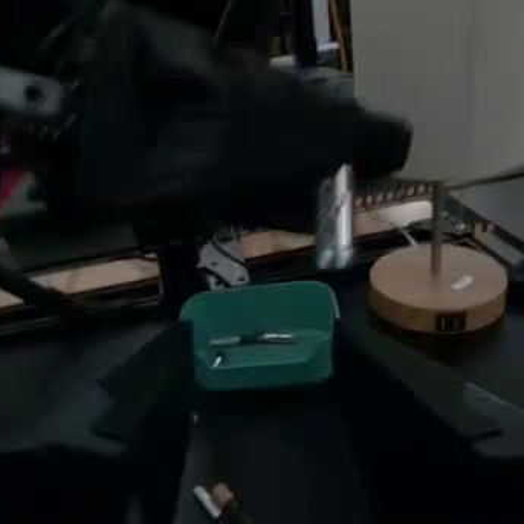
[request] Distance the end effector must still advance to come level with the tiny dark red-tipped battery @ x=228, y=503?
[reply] 18.0 cm ahead.
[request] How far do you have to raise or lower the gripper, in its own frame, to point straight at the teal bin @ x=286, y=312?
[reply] Move 19.2 cm down.
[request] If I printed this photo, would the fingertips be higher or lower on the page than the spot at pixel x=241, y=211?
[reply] The fingertips are lower in the photo.
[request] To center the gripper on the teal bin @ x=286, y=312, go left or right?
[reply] Hmm, right.
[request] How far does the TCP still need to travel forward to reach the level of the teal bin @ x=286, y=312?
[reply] About 38.2 cm.
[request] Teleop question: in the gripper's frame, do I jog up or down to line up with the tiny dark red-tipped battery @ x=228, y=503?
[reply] It's down.
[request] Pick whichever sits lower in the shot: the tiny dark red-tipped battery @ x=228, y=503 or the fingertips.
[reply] In the shot, the tiny dark red-tipped battery @ x=228, y=503 appears lower than the fingertips.
